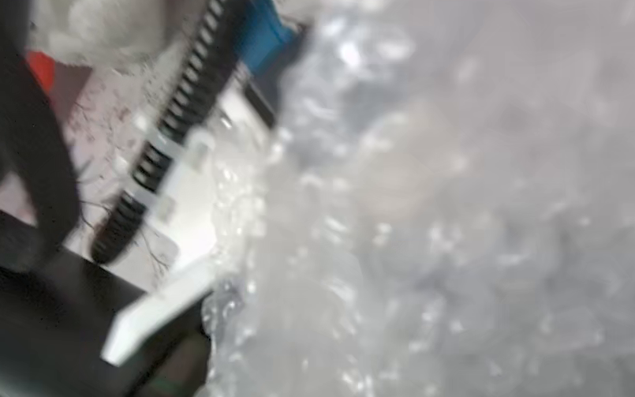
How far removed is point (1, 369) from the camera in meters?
0.114

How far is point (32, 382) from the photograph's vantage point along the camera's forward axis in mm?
113

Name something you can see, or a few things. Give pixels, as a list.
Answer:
- bubble wrap [535, 266]

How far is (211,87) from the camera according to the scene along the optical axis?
11.5cm

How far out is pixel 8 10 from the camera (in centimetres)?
10.5

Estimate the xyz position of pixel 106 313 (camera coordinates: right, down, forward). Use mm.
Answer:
(-52, 27, 126)

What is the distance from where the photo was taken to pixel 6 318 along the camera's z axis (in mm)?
118

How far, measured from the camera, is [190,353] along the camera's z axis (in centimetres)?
12.1

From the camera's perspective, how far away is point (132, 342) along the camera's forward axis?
11.7 centimetres

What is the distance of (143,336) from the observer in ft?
0.388
